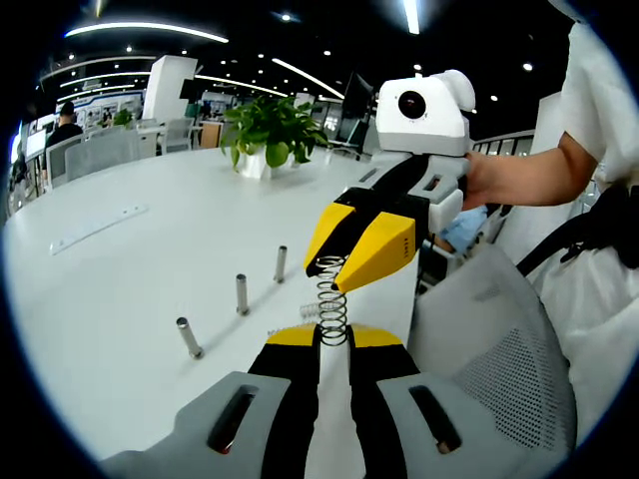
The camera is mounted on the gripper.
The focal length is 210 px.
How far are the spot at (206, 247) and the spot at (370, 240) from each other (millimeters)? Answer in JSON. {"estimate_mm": 312}
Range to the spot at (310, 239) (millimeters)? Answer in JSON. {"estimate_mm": 421}
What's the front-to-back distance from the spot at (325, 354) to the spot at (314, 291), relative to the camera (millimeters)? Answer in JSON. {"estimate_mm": 87}
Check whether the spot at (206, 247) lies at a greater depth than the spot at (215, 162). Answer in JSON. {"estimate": false}
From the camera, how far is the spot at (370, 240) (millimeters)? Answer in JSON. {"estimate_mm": 101}
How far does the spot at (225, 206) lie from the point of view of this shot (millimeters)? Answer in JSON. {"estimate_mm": 457}
